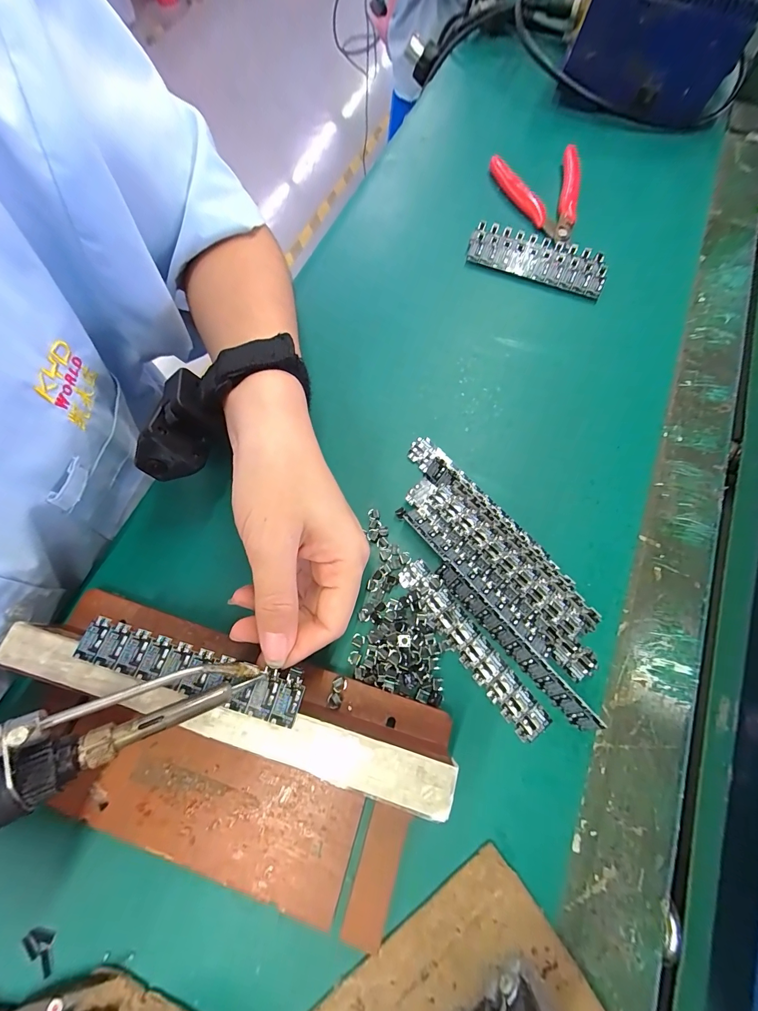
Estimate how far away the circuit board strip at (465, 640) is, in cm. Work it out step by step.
Edge pixels: (404, 566), (539, 734)
True span ≈ 12.1 cm
Span in pixels = sqrt((539 - 404)^2 + (734 - 566)^2) = 216 px
Focal length ≈ 360 px
Depth = focal length * true span / span in pixels = 360 * 12.1 / 216 = 20.2 cm
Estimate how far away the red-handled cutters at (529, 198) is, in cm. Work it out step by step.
Edge pixels: (567, 145), (567, 240)
True span ≈ 8.5 cm
Span in pixels = 240 - 145 = 95 px
Depth = focal length * true span / span in pixels = 360 * 8.5 / 95 = 32.2 cm
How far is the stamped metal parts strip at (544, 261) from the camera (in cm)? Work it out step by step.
Edge pixels: (469, 238), (605, 280)
True span ≈ 11.6 cm
Span in pixels = sqrt((605 - 469)^2 + (280 - 238)^2) = 142 px
Depth = focal length * true span / span in pixels = 360 * 11.6 / 142 = 29.4 cm
